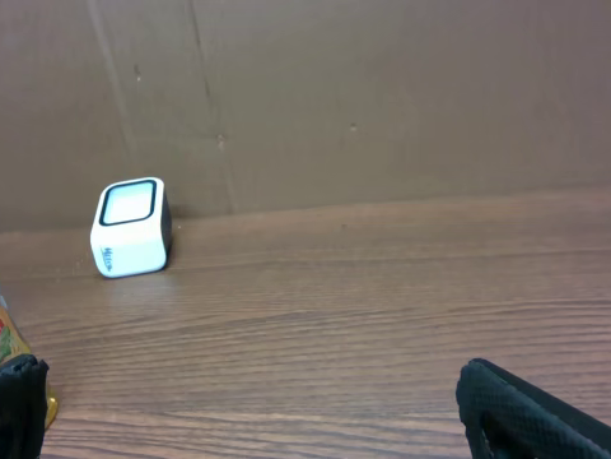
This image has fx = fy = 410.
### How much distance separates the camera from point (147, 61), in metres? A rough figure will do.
About 0.56 m.

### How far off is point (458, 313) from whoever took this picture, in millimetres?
Estimated at 391 mm.

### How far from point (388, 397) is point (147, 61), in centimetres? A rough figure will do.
About 52 cm, straight-line.

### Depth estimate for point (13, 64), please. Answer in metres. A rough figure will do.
Close to 0.56 m.

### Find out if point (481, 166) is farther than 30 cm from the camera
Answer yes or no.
Yes

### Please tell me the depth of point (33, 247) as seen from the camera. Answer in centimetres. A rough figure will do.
It's 61 cm away.

